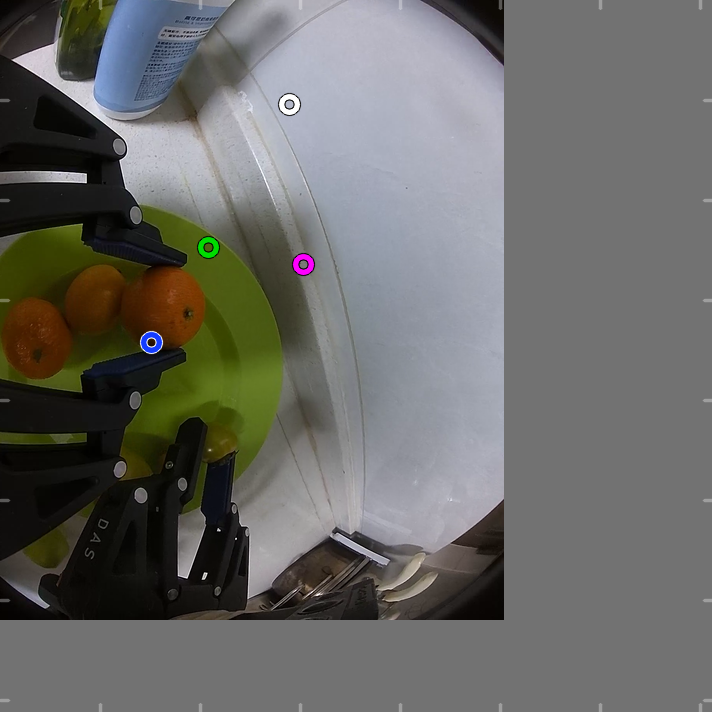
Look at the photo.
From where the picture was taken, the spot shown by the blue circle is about 99 mm away.
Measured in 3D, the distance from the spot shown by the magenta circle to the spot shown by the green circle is 63 mm.
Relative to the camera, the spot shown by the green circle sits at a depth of 142 mm.
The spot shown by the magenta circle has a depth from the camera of 153 mm.
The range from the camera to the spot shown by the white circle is 105 mm.
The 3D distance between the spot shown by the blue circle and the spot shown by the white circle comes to 156 mm.
